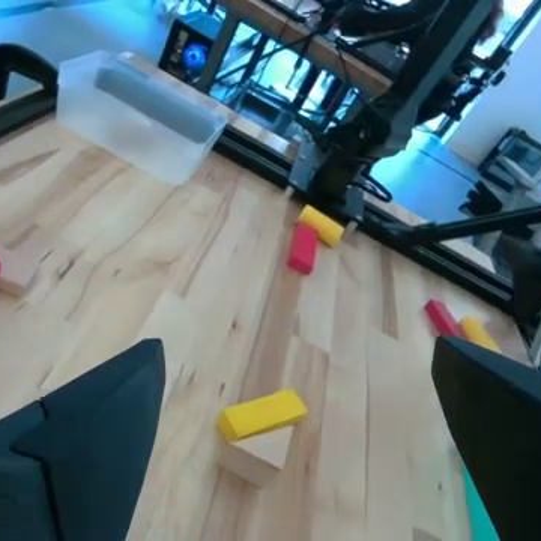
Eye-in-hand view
Query: From this vantage point, how far off is the wood block near (251, 457)? I need it in inches.
Result: It's about 13.1 inches away.
Query: From this vantage point, how far off is the yellow block near (271, 412)? I need it in inches.
Result: It's about 15.1 inches away.
Query: What translation, sideways and vertical only, points the jaws at the wood block near (251, 457)? I need it in inches.
Result: Needs 0.5 inches left and 6.9 inches down to point at the wood block near (251, 457).
